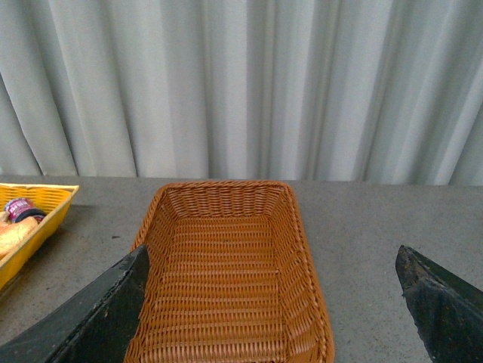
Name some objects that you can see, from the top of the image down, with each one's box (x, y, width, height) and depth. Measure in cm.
white curtain: [0, 0, 483, 185], 63.5 cm
brown wicker basket: [125, 182, 209, 181], 43.5 cm
yellow bin: [0, 183, 79, 106], 55.0 cm
beige plush toy: [0, 212, 38, 47], 45.4 cm

